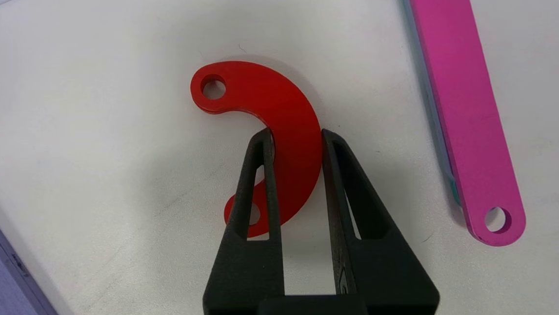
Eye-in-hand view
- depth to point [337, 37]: 12.3 centimetres
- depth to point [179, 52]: 12.6 centimetres
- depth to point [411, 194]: 12.4 centimetres
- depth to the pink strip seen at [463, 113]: 11.8 centimetres
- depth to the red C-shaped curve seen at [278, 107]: 12.0 centimetres
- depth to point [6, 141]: 12.8 centimetres
